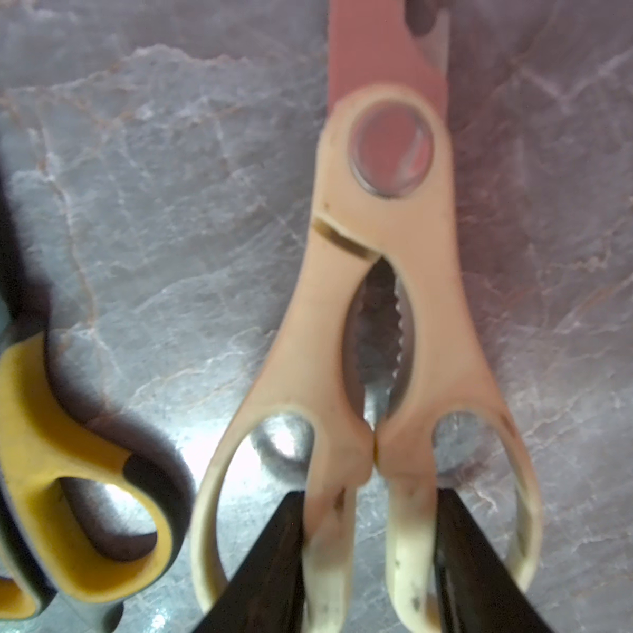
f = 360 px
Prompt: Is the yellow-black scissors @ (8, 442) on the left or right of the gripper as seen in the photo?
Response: Left

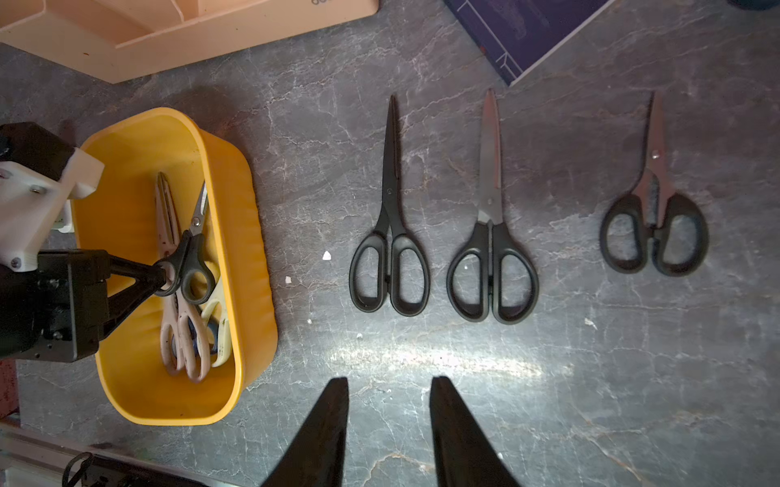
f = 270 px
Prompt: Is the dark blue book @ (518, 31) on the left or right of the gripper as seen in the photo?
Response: Right

